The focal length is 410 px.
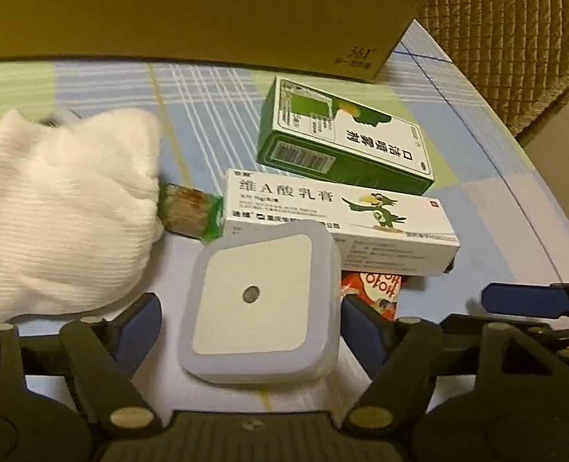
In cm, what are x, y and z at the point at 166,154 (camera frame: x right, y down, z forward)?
(-6.9, -4.5, 23.2)

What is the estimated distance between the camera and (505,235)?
0.32m

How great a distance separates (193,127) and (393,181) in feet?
0.44

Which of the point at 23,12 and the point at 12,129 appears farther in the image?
the point at 23,12

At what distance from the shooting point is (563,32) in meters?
0.63

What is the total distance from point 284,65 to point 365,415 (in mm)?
294

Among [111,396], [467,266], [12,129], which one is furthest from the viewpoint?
[467,266]

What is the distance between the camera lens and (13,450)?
1.80 inches

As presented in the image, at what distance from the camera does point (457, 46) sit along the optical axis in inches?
33.28

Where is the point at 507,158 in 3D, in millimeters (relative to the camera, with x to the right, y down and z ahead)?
(242, -74, 393)

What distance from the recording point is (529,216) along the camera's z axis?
1.150ft

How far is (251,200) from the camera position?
19.4 cm

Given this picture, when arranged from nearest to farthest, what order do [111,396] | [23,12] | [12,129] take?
[111,396]
[12,129]
[23,12]

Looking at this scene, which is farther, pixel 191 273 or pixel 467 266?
pixel 467 266

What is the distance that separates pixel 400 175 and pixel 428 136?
0.380 feet

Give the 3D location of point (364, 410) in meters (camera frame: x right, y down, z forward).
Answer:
(0.014, 0.032, 0.066)

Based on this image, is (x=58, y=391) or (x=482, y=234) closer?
(x=58, y=391)

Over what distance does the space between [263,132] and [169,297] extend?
0.12 metres

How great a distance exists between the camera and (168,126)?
0.24 metres

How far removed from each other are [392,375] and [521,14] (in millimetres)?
934

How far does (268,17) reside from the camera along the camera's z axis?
0.26 m

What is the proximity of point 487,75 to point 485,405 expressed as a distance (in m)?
0.94

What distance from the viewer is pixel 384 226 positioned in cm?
20.5
